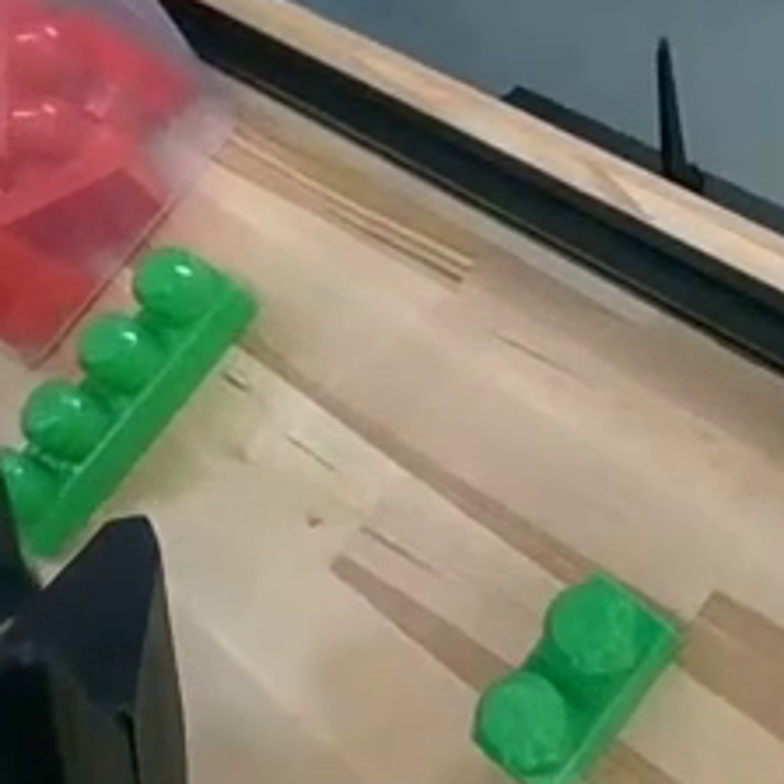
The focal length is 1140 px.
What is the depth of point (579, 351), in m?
0.402
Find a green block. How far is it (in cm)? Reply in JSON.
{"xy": [554, 708], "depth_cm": 31.8}
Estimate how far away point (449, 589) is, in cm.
38.0
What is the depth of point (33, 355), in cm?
47.8
